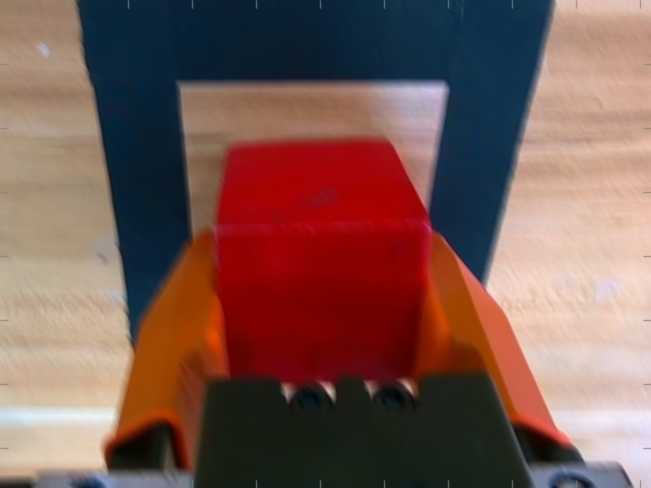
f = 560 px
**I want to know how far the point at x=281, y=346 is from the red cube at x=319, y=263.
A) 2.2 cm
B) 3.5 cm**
A)

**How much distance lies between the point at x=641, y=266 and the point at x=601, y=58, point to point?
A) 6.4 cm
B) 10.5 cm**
A)

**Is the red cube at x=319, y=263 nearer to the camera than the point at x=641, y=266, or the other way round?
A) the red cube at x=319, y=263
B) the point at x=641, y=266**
A)

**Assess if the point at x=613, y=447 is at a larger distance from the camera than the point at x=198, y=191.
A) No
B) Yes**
B)

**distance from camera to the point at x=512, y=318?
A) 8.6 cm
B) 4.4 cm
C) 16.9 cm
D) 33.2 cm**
C)

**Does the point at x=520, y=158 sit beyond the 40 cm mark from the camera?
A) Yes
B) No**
B)

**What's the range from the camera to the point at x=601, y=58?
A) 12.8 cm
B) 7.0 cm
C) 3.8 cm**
A)

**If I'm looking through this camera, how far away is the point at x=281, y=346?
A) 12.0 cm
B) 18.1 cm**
A)

